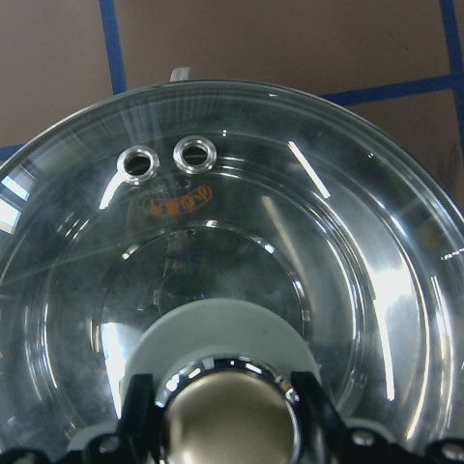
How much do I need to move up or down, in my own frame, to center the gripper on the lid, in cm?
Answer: up 7
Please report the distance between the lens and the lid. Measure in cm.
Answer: 24
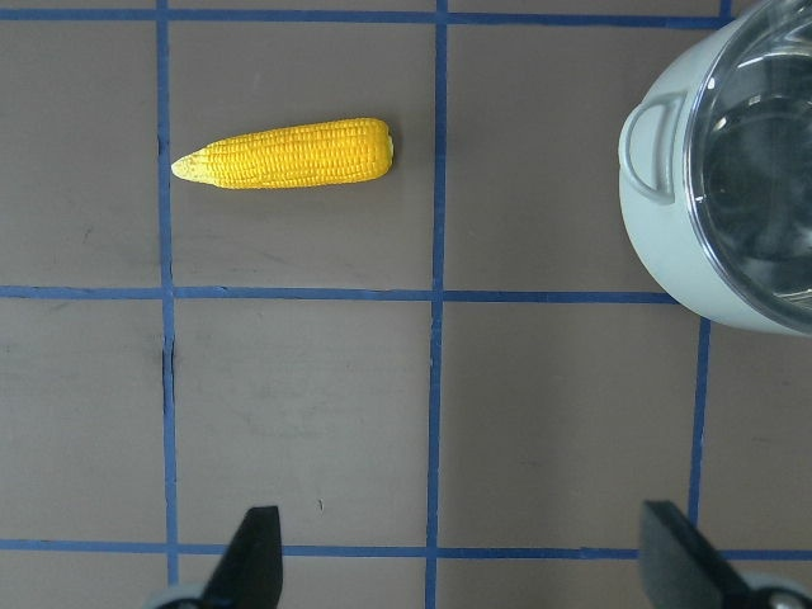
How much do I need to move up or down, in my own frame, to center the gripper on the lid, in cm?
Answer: up 14
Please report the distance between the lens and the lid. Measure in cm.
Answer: 47
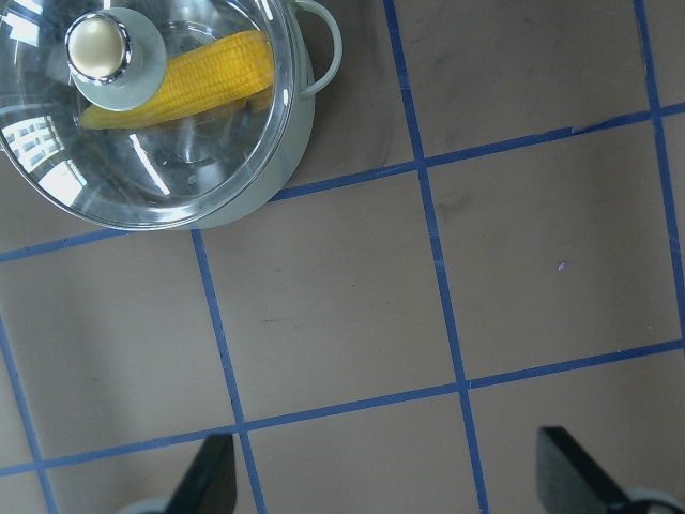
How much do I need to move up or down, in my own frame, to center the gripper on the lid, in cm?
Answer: up 17
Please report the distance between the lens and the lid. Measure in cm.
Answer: 31
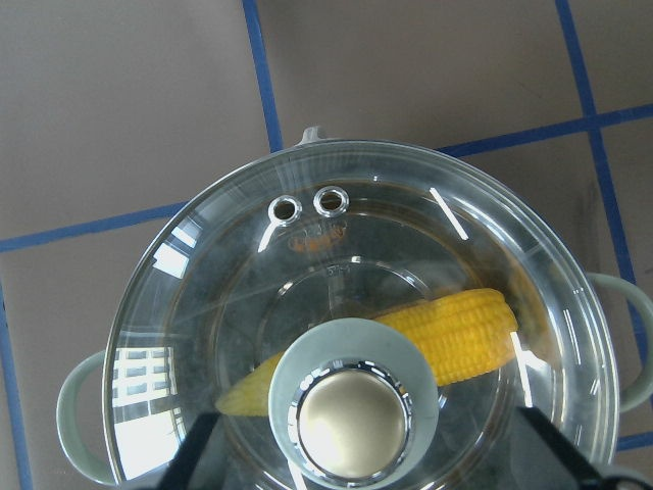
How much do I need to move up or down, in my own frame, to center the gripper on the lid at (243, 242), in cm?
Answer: up 5
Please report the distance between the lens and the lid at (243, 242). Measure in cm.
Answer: 26
